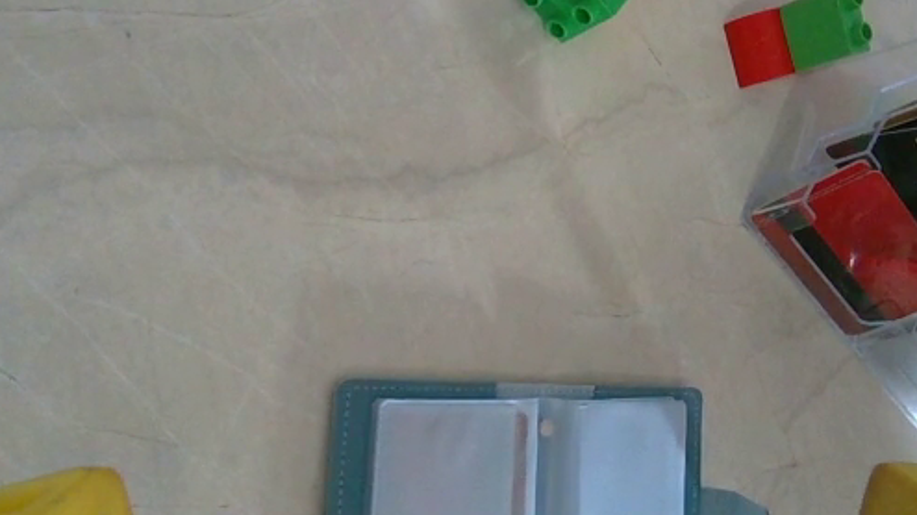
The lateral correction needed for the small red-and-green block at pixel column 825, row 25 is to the right.
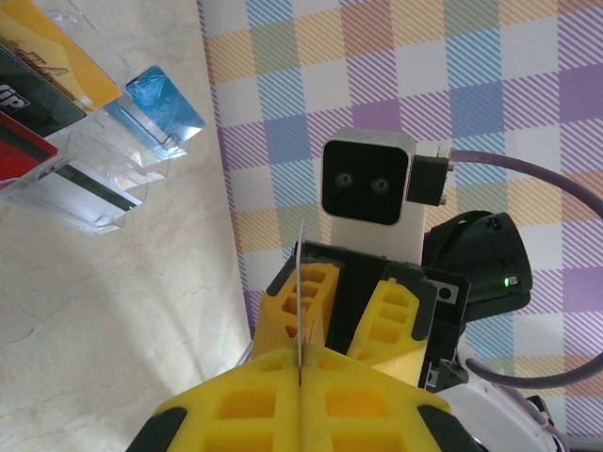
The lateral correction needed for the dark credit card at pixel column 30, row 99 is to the left.
